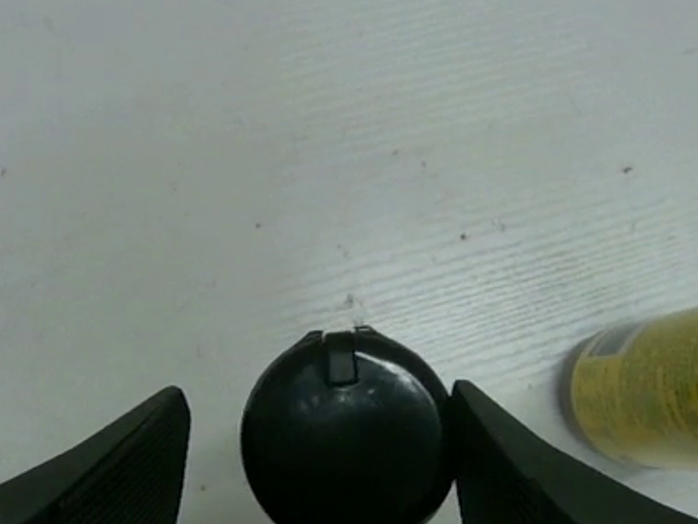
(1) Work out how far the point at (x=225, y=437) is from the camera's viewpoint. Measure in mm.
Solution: approximately 233mm
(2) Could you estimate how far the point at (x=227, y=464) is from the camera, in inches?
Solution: approximately 9.1in
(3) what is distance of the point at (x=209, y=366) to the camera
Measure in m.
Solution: approximately 0.238m
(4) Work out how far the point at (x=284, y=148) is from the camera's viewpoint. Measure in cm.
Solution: approximately 25.4cm
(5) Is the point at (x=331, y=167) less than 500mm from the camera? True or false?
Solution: true
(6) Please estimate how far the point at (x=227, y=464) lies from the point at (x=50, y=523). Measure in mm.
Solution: approximately 157mm
